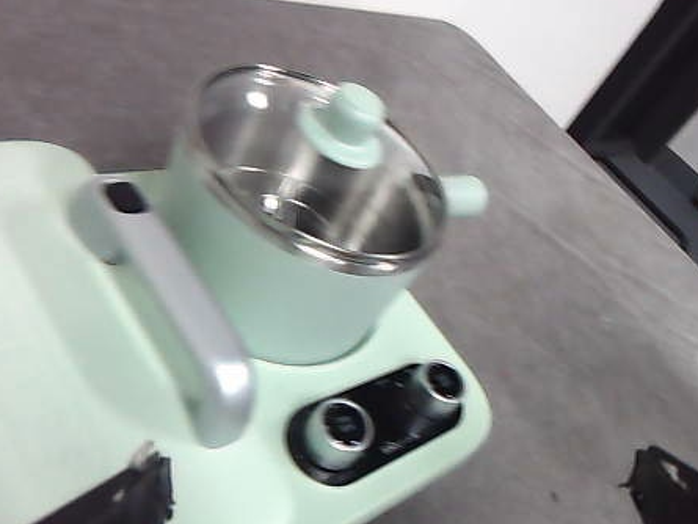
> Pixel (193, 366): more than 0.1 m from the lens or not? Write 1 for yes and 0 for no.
1
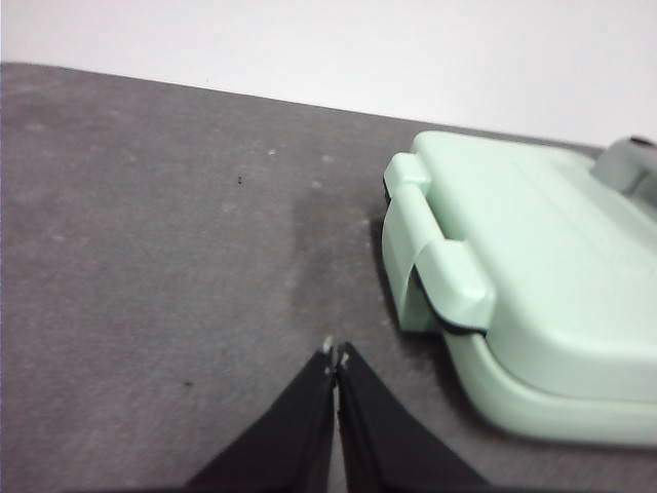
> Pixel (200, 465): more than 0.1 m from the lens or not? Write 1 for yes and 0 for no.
1
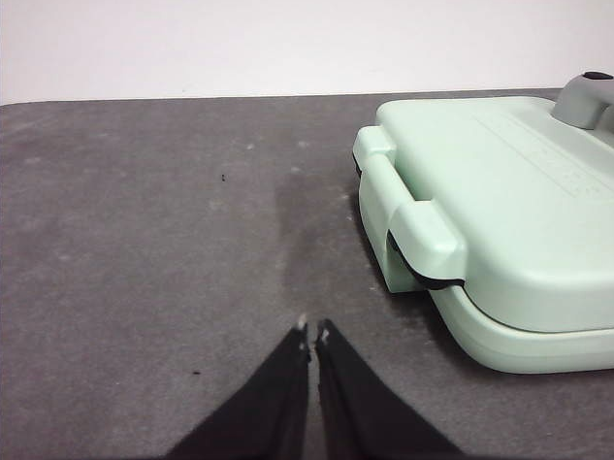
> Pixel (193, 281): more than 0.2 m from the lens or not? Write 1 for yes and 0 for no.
1
